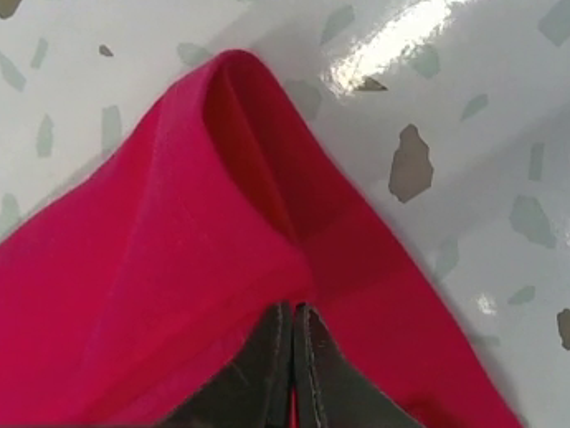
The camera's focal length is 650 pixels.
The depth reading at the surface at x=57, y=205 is 22.9 centimetres.
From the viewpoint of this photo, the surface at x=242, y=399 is 8.9 centimetres away.
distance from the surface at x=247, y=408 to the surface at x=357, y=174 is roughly 12.2 centimetres
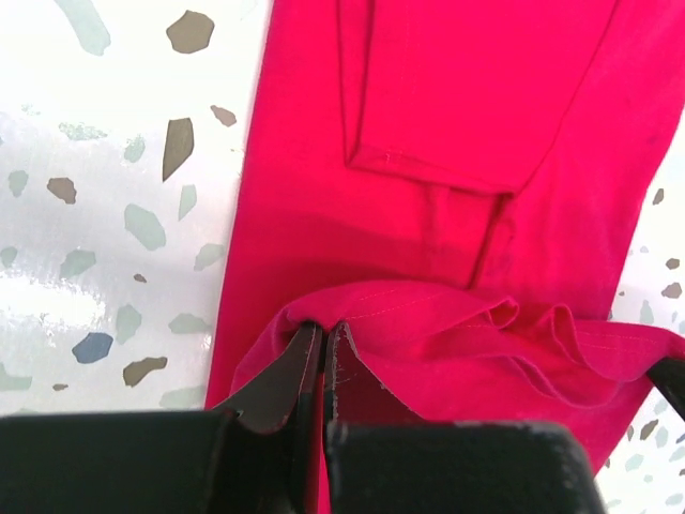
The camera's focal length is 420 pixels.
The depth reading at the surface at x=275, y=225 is 18.7 centimetres.
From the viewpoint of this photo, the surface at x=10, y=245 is 15.7 centimetres away.
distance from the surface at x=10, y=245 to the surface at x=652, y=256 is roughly 35.6 centimetres
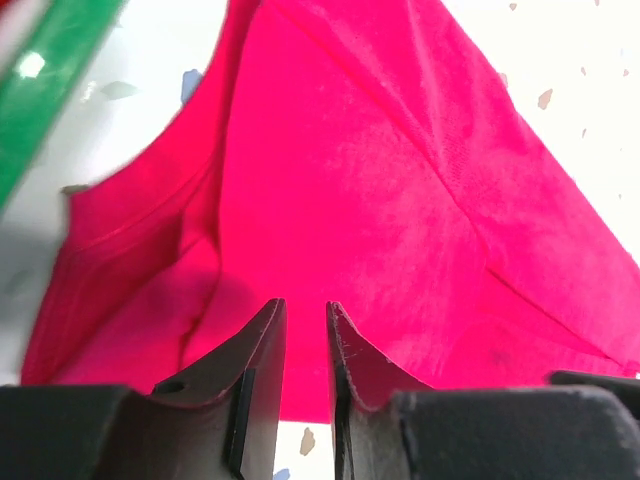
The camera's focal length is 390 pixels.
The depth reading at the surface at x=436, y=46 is 21.6 centimetres.
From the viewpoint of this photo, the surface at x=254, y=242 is 17.6 centimetres away.
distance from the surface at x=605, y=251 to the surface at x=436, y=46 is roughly 31.1 centimetres
